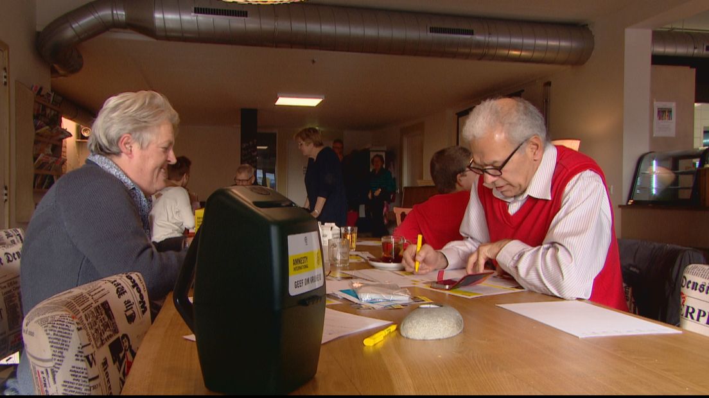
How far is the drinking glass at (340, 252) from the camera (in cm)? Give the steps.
Edges: (339, 237), (339, 267)
Real span ≈ 13.1 cm
Span in pixels = 267 − 237 = 30 px
Focal length ≈ 510 px
Depth = focal length × real span / span in pixels = 510 × 13.1 / 30 = 222.7 cm
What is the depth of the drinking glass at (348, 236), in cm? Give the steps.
Edges: (350, 226), (350, 249)
Real span ≈ 12.9 cm
Span in pixels = 249 − 226 = 23 px
Depth = focal length × real span / span in pixels = 510 × 12.9 / 23 = 286.0 cm
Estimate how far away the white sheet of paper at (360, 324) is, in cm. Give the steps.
Edges: (324, 316), (390, 323)
Real span ≈ 14.9 cm
Span in pixels = √((390 − 324)² + (323 − 316)²) = 66 px
Depth = focal length × real span / span in pixels = 510 × 14.9 / 66 = 115.1 cm
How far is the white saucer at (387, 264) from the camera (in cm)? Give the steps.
Edges: (367, 261), (403, 267)
Real span ≈ 14.7 cm
Span in pixels = √((403 − 367)² + (267 − 261)²) = 36 px
Depth = focal length × real span / span in pixels = 510 × 14.7 / 36 = 208.2 cm
